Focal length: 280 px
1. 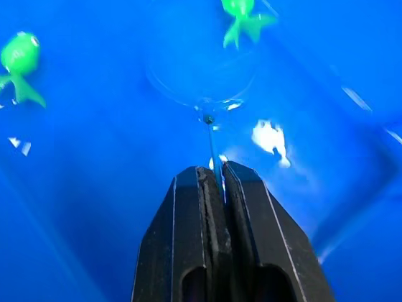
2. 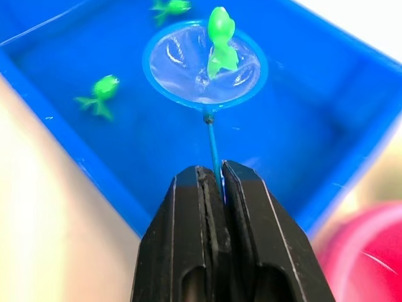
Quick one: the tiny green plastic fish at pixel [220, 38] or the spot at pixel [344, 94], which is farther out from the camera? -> the spot at pixel [344, 94]
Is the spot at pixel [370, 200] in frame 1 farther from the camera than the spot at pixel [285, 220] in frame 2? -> yes
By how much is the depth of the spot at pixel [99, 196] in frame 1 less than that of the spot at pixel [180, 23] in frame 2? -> 43 millimetres
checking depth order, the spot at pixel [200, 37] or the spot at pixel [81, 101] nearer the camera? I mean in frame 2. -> the spot at pixel [200, 37]
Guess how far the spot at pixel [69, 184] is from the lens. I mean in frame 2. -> 208 millimetres
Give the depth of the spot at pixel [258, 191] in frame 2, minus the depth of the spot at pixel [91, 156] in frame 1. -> -67 millimetres
